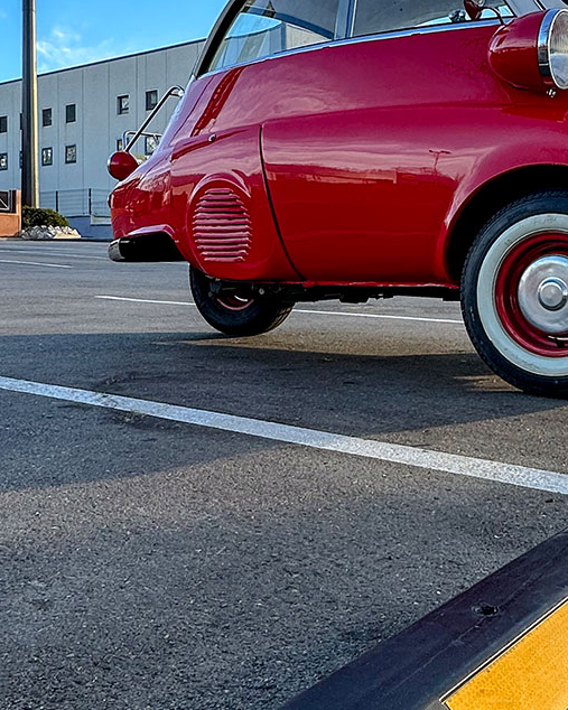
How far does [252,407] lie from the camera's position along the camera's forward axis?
353cm

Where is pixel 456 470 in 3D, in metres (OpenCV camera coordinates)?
(0.49, 0.32, 2.59)

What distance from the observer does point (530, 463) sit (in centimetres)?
265

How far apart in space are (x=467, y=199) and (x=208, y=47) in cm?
216

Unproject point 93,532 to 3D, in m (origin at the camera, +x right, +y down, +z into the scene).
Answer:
(-0.42, 0.39, 2.14)

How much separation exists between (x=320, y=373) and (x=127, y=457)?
1.71 meters

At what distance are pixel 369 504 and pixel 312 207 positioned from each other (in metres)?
2.23

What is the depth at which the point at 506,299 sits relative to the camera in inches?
149

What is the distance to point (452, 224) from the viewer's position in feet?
12.6

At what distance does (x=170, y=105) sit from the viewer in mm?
5779

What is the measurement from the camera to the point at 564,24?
3.39m

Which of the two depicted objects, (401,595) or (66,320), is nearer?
(401,595)

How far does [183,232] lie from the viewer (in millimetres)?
4972

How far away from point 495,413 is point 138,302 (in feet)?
16.8

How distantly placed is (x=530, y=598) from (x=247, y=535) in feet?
3.03

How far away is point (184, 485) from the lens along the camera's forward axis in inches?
98.2

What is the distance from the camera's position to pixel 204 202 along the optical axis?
479 centimetres

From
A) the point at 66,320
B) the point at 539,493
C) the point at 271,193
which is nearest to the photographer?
the point at 539,493

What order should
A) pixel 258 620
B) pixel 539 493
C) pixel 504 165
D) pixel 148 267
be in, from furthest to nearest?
pixel 148 267 > pixel 504 165 > pixel 539 493 > pixel 258 620

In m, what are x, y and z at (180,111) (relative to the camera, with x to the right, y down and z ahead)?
(-0.56, -1.35, 5.20)

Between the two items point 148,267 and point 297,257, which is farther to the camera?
point 148,267

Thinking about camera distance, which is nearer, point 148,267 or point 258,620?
point 258,620

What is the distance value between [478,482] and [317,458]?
1.68 feet
